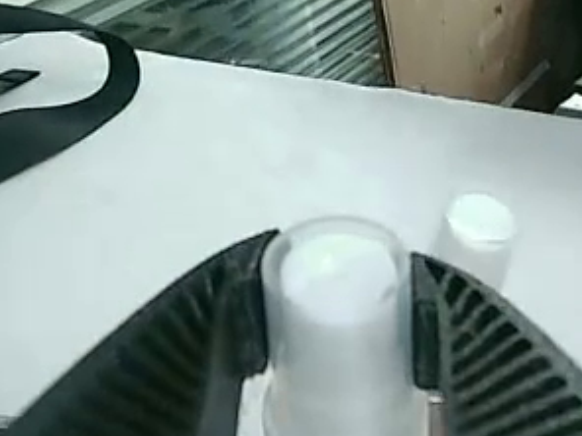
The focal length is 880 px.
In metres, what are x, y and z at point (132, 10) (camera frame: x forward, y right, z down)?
(0.990, -0.175, -0.231)

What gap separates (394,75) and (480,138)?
77.2 centimetres

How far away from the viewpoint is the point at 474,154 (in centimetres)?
47.0

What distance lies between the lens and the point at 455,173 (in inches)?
18.05

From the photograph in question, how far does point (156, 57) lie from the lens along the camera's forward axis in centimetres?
64.6

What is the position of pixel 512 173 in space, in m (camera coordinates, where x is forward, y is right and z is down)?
(0.450, 0.114, -0.023)

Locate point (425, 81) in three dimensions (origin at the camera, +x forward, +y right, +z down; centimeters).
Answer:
(130.0, 20.0, -20.3)

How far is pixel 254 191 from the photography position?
47.5 centimetres

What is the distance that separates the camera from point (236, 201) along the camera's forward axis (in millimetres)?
471

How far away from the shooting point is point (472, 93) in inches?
55.71

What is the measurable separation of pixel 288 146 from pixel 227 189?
50 millimetres

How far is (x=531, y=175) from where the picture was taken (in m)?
0.445

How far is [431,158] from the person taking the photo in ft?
1.560

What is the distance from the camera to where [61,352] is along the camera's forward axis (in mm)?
395

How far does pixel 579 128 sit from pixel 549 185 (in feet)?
0.191

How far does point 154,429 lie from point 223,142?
432 millimetres
